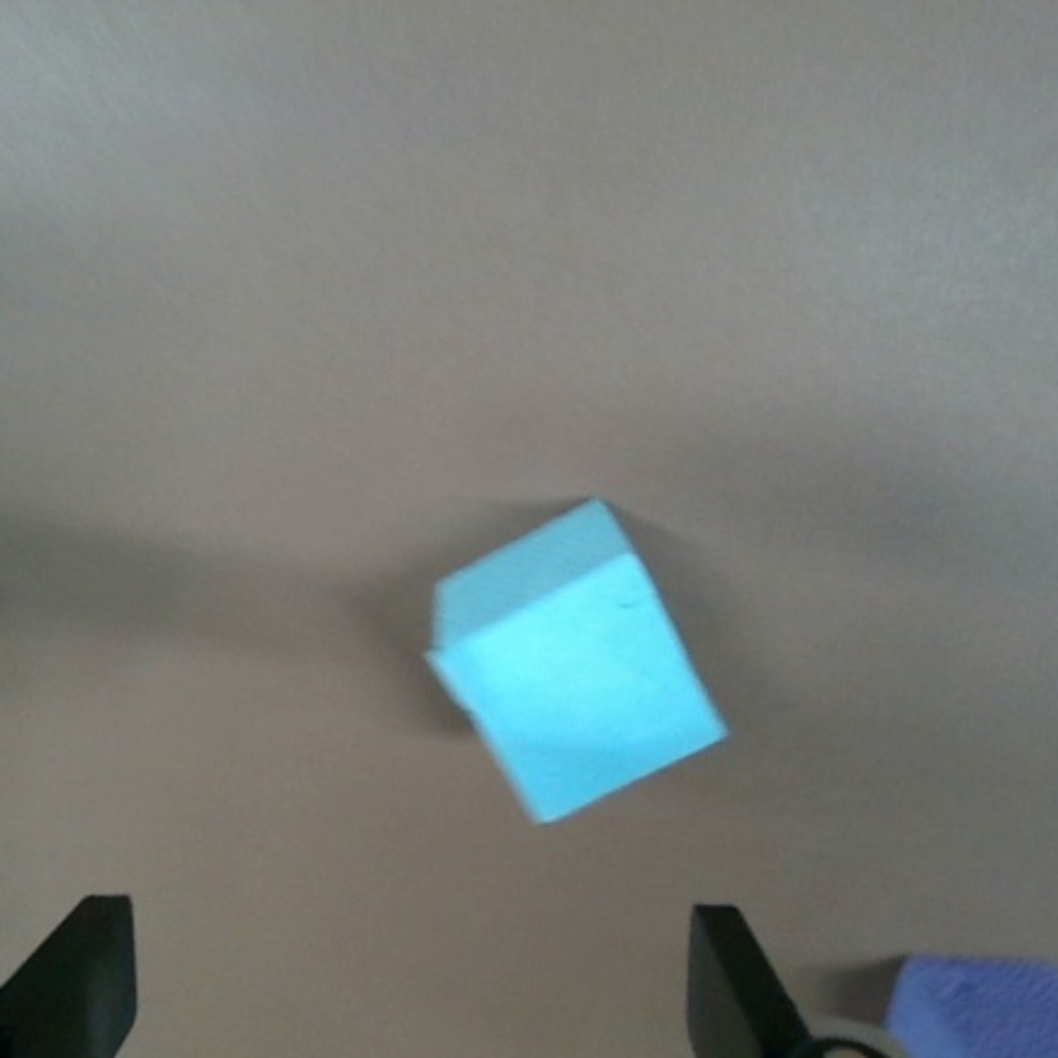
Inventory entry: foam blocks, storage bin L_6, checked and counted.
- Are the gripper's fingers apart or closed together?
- Apart
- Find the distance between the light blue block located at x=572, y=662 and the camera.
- 25.2 cm
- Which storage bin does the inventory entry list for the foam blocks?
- L_6
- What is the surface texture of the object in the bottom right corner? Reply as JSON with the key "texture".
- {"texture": "rough, bumpy"}
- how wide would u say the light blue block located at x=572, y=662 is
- 6.0 cm
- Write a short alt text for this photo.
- A light blue block sits on a plain grey-brown surface between two dark gripper fingers, with a purple-blue object in the corner.
